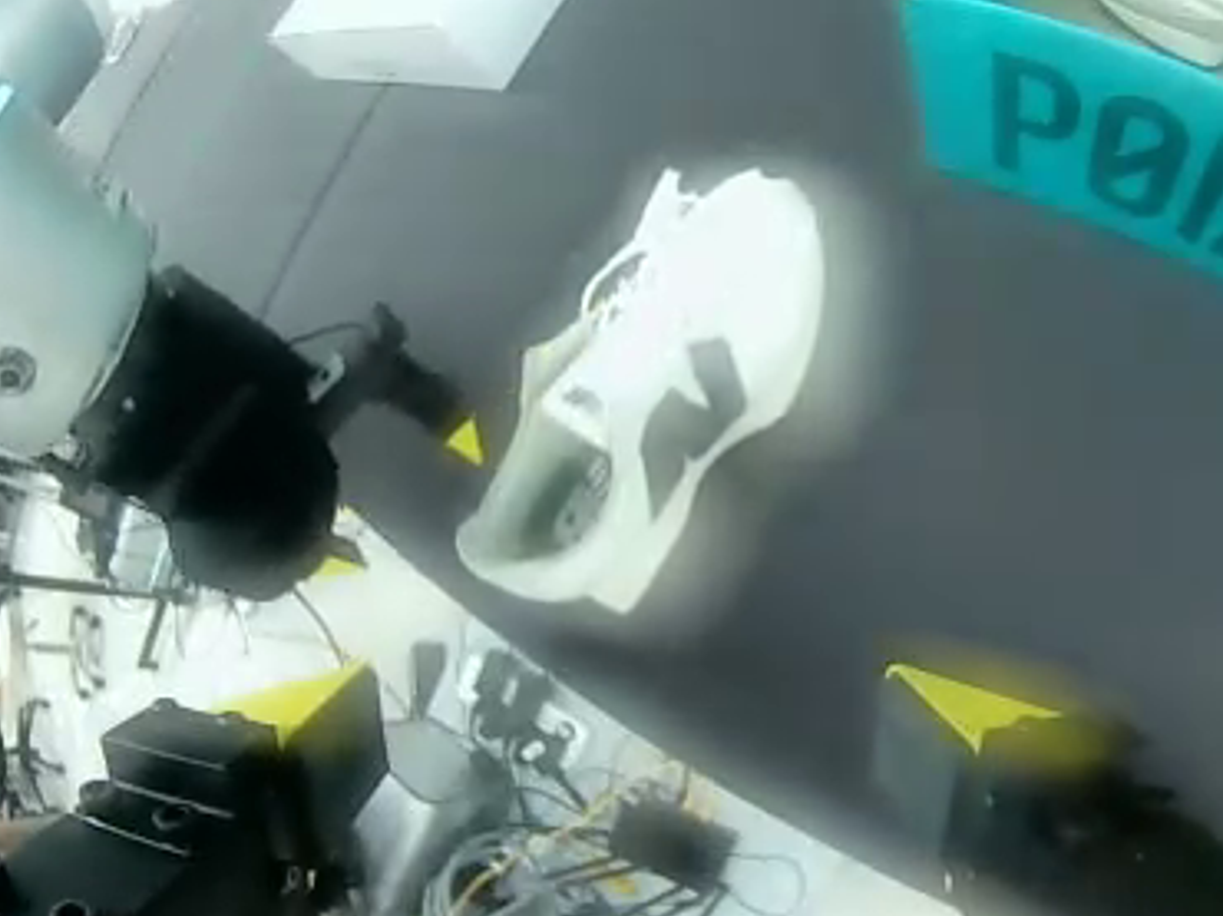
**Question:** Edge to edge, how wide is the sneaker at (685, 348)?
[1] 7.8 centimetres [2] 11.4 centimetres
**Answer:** 2

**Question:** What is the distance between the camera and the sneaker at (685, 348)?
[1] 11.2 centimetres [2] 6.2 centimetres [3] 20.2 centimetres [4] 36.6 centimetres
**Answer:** 4

